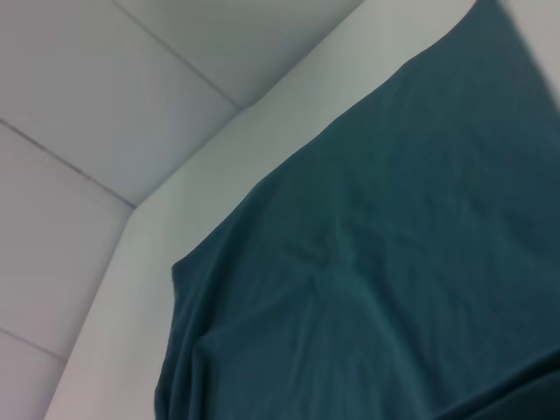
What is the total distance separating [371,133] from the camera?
1.820 ft

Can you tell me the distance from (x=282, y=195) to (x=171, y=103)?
0.456 metres

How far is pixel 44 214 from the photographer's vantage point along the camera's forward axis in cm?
106.5

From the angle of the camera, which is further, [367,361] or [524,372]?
[367,361]

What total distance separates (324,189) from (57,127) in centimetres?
72.6

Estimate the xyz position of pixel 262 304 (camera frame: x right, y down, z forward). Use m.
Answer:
(-0.023, 0.091, 0.527)

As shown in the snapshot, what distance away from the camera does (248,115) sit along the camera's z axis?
947mm

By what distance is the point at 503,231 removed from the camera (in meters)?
0.348

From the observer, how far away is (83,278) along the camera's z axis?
42.11 inches

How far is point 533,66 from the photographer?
422 millimetres

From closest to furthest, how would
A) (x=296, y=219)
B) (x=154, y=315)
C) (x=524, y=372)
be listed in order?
1. (x=524, y=372)
2. (x=296, y=219)
3. (x=154, y=315)

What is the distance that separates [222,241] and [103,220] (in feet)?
1.944

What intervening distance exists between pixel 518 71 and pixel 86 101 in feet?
2.692

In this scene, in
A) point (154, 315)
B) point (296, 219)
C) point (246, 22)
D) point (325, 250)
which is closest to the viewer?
point (325, 250)

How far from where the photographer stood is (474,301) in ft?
1.089

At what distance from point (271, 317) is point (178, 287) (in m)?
0.248

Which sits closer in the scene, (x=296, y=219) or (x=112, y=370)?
(x=296, y=219)

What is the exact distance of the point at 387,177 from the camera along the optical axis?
48.7cm

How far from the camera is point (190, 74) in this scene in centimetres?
94.8

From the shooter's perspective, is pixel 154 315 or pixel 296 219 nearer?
pixel 296 219

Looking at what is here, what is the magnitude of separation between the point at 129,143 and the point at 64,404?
0.510 meters

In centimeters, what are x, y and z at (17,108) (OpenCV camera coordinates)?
(-52.3, -20.5, 104.6)

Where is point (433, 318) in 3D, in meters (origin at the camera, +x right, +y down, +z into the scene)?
(0.097, 0.069, 0.349)
